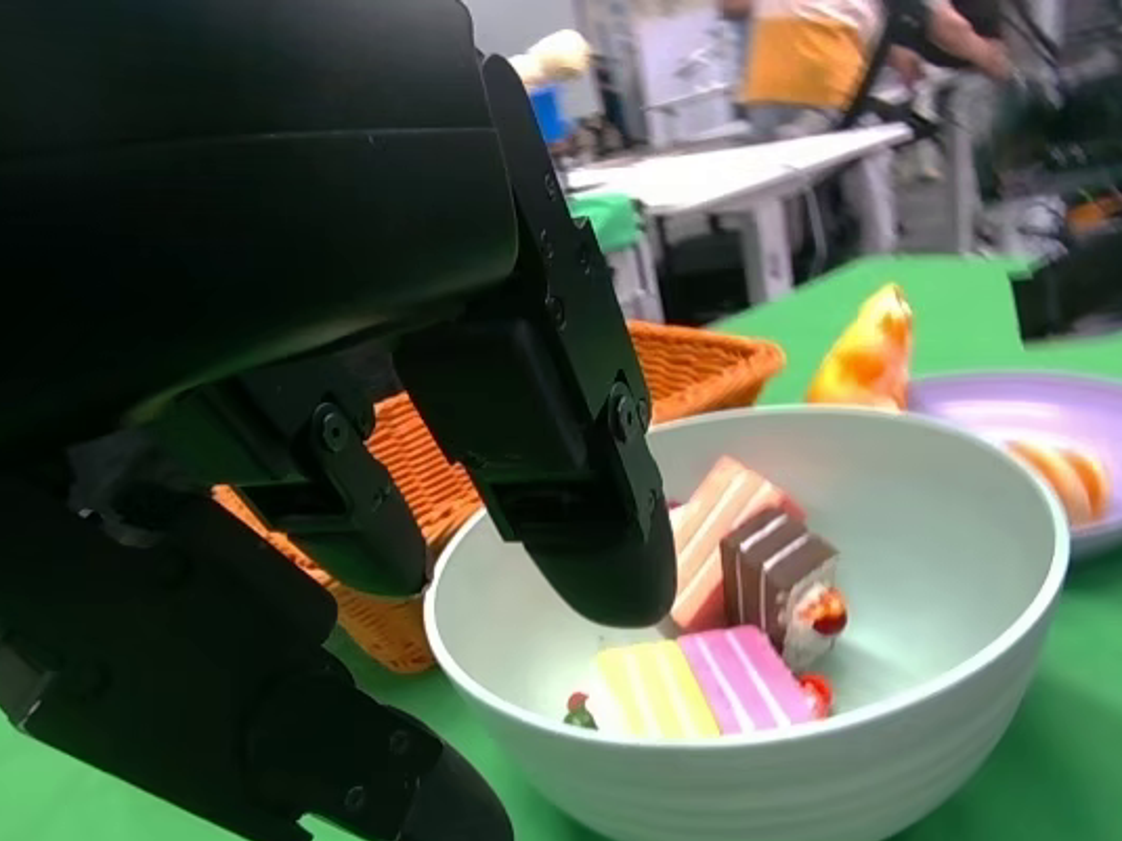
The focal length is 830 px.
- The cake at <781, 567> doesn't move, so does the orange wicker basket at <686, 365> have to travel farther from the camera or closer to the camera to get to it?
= closer
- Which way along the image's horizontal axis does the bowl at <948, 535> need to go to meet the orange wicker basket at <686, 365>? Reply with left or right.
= left
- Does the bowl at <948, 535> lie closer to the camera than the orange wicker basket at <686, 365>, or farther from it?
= closer
